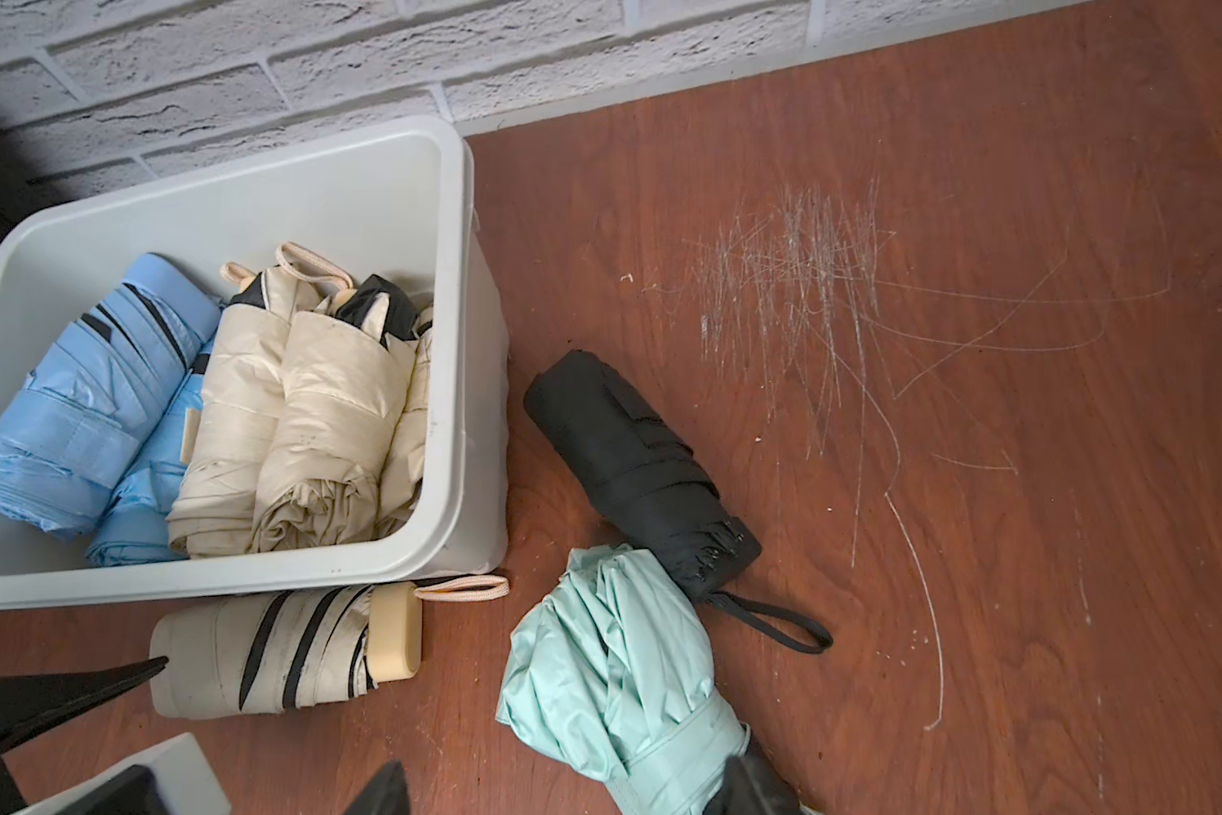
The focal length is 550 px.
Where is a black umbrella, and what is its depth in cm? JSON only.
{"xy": [629, 458], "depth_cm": 30.0}
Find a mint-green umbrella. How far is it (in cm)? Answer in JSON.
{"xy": [613, 679], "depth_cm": 25.3}
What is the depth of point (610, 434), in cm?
30.7
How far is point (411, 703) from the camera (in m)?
0.333
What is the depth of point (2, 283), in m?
0.315
